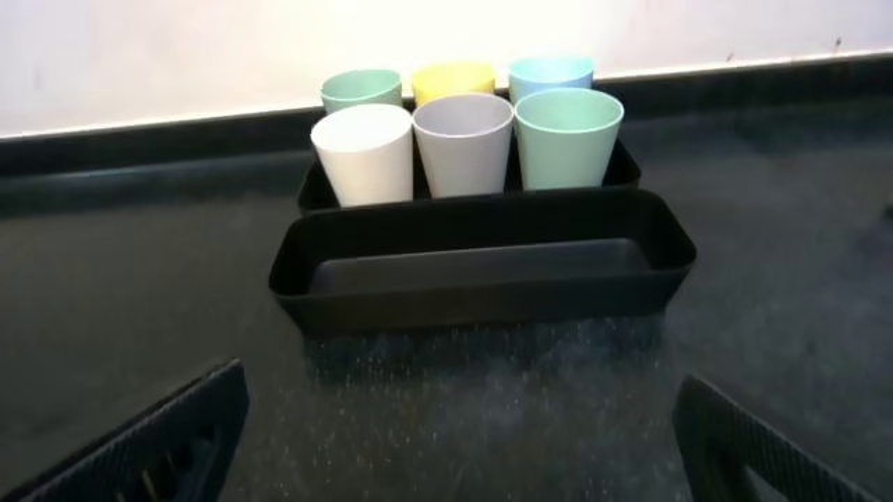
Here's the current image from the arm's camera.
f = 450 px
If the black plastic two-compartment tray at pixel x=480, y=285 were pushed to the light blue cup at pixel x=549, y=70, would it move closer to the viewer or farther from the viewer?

farther

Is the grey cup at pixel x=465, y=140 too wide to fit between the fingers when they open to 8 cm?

no

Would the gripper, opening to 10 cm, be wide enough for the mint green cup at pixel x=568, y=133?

yes

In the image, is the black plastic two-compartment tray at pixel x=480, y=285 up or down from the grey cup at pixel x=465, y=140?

down

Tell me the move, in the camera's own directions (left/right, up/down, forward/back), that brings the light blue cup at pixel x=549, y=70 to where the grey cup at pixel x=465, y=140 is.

8.2 cm to the left; 8.9 cm down; 10.5 cm back

